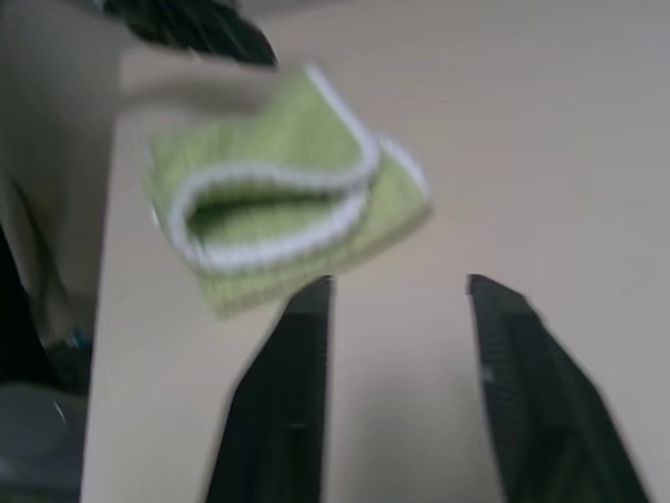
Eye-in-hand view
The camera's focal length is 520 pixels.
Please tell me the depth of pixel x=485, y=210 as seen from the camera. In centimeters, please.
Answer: 27.5 centimeters
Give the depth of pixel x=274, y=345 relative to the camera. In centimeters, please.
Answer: 9.6 centimeters
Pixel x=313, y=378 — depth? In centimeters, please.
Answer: 8.7 centimeters
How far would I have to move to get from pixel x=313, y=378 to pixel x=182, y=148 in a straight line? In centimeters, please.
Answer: 23.1 centimeters
